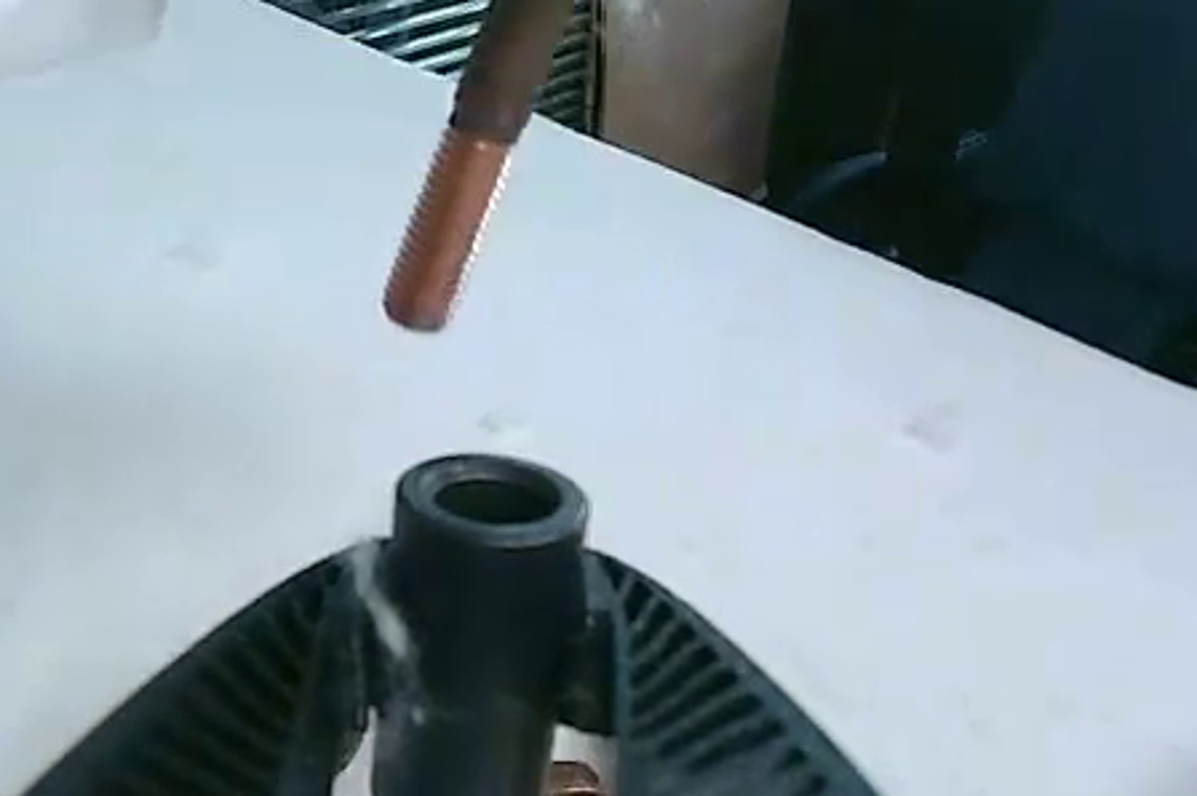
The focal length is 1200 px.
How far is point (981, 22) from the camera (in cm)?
55.0
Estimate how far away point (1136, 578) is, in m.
0.34
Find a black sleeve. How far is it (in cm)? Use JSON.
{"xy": [484, 639], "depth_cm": 11.6}
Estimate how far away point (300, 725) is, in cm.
10.2
